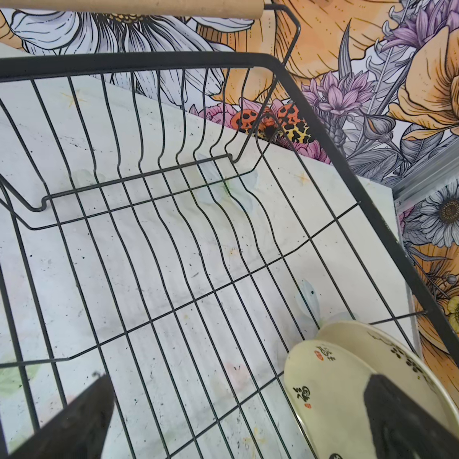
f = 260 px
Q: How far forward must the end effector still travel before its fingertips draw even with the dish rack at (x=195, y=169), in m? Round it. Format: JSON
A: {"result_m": 0.34}
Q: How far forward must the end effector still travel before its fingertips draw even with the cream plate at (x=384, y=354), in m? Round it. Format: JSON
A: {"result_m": 0.11}
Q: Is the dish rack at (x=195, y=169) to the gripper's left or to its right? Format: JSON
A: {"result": "left"}
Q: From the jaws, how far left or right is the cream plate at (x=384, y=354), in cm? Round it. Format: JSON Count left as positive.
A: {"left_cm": -14}
